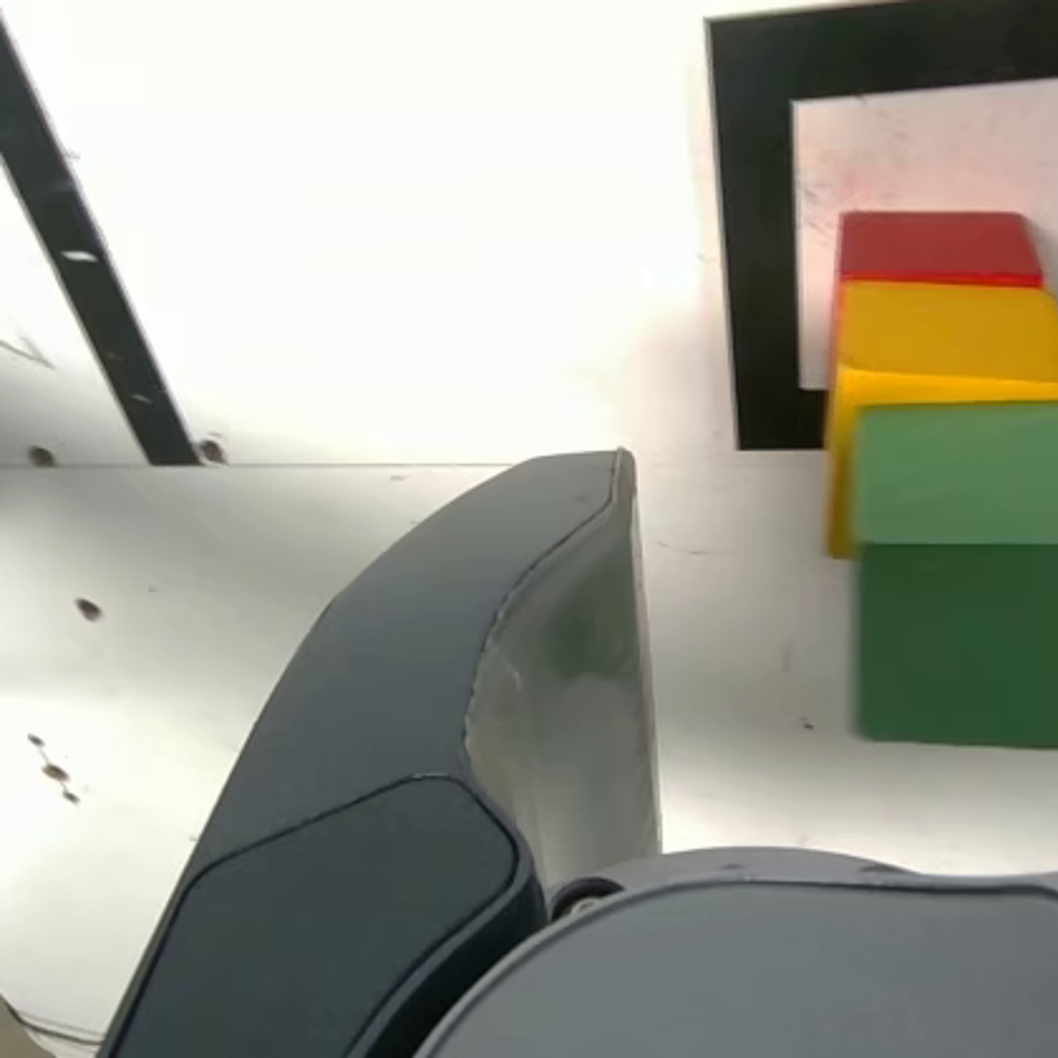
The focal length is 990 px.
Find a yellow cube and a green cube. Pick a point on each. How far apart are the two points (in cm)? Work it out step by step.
Yellow cube: at (920, 343), depth ≈ 17.1 cm
Green cube: at (1003, 525), depth ≈ 13.6 cm
Difference across the image ≈ 3.3 cm
Depth difference = 17.1 - 13.6 = 3.5 cm
Straight-line distance = √(difference across the image² + depth difference²) = √(3.3² + 3.5²) = 4.8 cm
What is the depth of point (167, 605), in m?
0.353
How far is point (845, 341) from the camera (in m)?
0.173
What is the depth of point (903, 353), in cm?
16.9
